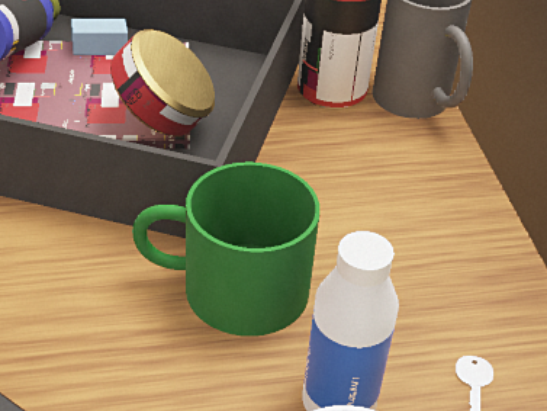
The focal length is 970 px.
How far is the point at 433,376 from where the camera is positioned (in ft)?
2.087

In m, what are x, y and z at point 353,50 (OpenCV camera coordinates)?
(0.066, -0.129, 0.806)

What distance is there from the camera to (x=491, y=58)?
3.329 feet

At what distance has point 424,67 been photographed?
0.813 m

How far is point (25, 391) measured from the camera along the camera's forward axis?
606mm

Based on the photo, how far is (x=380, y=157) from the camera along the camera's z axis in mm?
805

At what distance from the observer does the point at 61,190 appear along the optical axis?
719 mm

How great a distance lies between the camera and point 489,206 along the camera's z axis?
767 mm

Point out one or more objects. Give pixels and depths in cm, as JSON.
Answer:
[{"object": "bottle", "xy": [0, 25], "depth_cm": 75.9}, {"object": "can", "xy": [163, 83], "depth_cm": 74.1}]

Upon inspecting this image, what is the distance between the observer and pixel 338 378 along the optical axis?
22.37 inches
